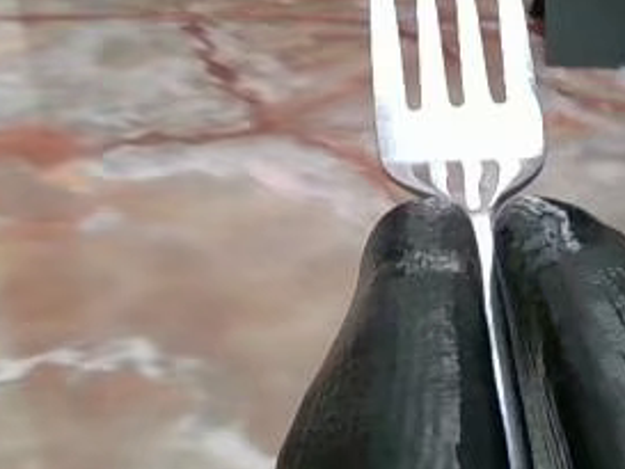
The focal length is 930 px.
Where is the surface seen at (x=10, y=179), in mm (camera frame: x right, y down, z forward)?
(-139, -26, 440)

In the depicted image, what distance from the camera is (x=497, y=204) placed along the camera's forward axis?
0.12m

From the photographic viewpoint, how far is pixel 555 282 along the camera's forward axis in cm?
7.8

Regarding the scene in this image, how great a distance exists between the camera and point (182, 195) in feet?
1.38

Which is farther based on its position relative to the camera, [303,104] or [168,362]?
[303,104]

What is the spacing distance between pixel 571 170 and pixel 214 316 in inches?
7.56

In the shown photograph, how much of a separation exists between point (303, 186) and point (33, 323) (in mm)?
137

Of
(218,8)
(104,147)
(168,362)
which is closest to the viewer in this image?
(168,362)

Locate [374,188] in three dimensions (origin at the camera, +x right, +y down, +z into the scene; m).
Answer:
(0.028, -0.021, 0.421)

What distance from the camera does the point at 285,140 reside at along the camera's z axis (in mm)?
469

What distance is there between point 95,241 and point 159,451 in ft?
0.43

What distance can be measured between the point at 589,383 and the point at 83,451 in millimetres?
237

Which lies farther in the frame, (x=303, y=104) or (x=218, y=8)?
(x=218, y=8)

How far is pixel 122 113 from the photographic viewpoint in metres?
0.51

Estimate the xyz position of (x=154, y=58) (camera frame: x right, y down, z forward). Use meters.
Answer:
(-0.100, -0.112, 0.588)

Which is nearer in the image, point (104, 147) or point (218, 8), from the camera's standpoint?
point (104, 147)

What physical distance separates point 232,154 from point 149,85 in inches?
4.40

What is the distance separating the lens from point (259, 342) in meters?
0.33

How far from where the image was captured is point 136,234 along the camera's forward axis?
392mm

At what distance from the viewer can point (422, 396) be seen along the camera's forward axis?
0.07m

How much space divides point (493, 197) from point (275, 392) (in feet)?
0.65

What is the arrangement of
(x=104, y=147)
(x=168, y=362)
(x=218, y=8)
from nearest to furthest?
(x=168, y=362)
(x=104, y=147)
(x=218, y=8)

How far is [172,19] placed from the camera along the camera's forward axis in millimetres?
665
